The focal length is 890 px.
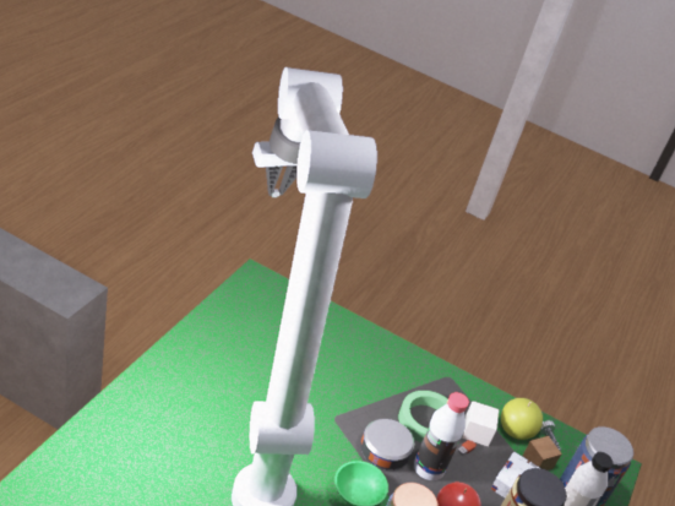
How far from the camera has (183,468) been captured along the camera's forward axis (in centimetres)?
137.3

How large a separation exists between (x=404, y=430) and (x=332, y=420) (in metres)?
0.12

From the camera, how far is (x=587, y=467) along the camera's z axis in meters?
1.37

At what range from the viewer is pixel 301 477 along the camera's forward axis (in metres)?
1.41

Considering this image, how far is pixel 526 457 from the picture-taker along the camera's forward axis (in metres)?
1.53

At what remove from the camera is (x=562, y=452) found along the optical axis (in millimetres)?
1563

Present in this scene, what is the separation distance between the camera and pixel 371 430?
1.46 m

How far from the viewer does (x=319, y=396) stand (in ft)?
5.07

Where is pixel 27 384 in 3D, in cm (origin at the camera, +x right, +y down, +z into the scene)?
(-84.4, 35.7, 244.5)

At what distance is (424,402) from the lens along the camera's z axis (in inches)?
62.04

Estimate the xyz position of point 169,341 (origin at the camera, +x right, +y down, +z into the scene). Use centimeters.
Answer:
(-29.5, 15.5, 157.3)

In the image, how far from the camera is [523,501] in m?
1.29

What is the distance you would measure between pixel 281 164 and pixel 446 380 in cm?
53.5

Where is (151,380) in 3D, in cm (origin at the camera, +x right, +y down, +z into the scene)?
(-31.1, 21.3, 149.6)

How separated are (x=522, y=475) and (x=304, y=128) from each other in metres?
0.61

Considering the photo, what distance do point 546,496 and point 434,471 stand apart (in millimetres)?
206
